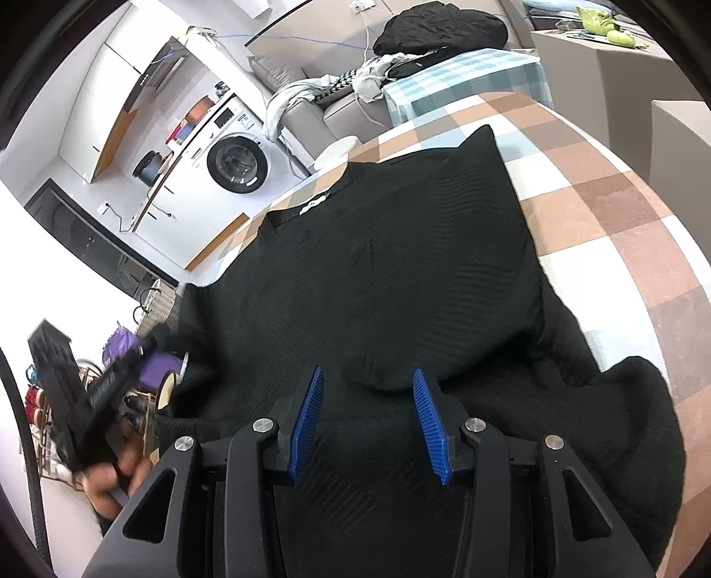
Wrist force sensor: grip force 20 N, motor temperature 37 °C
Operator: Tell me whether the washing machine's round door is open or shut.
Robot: shut
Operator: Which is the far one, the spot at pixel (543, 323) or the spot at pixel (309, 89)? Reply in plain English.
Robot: Of the pair the spot at pixel (543, 323) and the spot at pixel (309, 89), the one farther out is the spot at pixel (309, 89).
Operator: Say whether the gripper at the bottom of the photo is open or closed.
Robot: open
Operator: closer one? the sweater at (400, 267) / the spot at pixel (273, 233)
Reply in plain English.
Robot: In the depth comparison of the sweater at (400, 267) and the spot at pixel (273, 233), the closer one is the sweater at (400, 267).
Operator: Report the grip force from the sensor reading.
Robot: 20 N
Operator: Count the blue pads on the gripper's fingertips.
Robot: two
